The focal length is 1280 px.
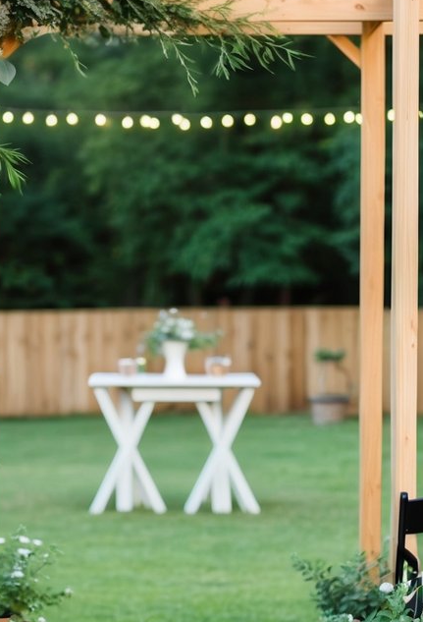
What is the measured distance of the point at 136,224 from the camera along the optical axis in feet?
59.1

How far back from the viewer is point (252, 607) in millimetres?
6078

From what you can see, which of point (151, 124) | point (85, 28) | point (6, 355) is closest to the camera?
point (85, 28)

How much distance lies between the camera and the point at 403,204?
4586mm

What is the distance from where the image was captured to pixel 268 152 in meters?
17.7

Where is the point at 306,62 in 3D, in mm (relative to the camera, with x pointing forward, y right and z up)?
(17981, 1332, 3479)

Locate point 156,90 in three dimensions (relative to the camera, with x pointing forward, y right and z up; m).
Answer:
(17.81, -0.77, 3.06)

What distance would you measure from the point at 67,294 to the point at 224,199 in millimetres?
2791

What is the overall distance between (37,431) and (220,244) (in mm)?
4798

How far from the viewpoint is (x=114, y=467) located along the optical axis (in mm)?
8894

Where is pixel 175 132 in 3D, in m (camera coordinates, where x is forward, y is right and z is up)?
(17.75, -0.50, 2.48)

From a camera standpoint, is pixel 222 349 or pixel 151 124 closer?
pixel 151 124

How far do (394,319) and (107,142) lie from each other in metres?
13.4

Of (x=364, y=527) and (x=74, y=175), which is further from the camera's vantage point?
(x=74, y=175)

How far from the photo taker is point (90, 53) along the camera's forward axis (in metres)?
19.2

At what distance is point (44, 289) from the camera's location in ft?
60.4

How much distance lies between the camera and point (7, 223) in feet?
58.7

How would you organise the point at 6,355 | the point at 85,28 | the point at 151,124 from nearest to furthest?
the point at 85,28, the point at 151,124, the point at 6,355

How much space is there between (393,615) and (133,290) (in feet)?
51.2

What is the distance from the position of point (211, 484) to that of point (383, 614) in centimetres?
573

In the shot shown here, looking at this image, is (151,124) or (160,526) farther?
(151,124)

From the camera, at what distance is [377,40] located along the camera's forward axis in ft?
16.9

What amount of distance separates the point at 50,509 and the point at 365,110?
4.66 metres
